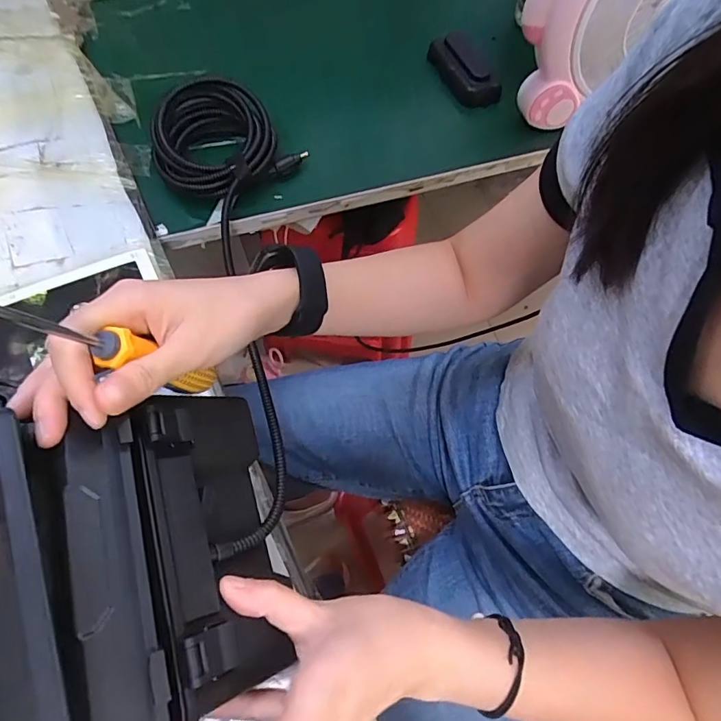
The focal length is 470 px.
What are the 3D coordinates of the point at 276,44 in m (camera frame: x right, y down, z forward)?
(-0.123, -0.462, 0.689)

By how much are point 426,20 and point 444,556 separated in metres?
0.773

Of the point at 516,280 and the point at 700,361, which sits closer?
the point at 700,361

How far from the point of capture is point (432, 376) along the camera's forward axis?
0.560 metres

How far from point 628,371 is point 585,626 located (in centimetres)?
19.4

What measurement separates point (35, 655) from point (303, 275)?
23.8 cm

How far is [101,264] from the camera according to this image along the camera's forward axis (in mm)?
421

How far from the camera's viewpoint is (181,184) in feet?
1.498

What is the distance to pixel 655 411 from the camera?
0.238 m

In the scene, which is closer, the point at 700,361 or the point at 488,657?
the point at 700,361

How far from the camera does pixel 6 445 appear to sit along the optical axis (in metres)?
0.200

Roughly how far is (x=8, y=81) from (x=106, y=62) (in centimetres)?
13.6

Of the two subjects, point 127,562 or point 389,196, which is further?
point 389,196

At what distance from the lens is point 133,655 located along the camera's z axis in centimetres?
20.5

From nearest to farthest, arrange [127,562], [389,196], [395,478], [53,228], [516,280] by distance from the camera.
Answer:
[127,562] < [516,280] < [53,228] < [389,196] < [395,478]

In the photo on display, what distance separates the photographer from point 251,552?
27.5 centimetres

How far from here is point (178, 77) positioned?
1.759 ft

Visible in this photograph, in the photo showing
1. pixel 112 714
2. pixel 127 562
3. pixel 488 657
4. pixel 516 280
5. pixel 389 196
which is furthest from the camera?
pixel 389 196

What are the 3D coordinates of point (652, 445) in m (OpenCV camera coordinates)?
(0.153, 0.045, 0.248)

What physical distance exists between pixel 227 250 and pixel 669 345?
0.408m

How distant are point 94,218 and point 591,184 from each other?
0.420 metres

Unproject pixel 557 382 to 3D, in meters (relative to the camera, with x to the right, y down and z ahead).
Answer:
(0.131, 0.014, 0.313)

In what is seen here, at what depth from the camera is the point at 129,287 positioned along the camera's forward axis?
0.822 feet
